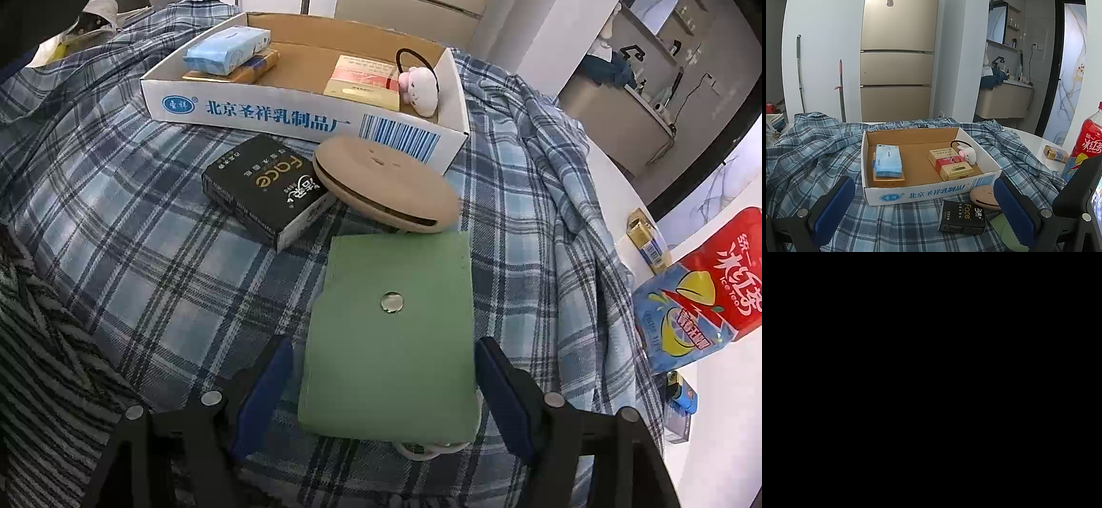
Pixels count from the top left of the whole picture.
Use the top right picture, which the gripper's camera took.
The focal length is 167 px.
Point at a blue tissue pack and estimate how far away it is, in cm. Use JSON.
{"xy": [888, 161], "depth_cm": 25.8}
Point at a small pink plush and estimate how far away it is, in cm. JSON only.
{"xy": [967, 154], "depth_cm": 33.3}
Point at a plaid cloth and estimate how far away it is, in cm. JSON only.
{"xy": [898, 244], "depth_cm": 17.5}
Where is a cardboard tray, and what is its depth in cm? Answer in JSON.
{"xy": [925, 193], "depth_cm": 23.8}
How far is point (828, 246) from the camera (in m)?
0.146
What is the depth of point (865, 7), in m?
0.831
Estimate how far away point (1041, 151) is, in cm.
43.2
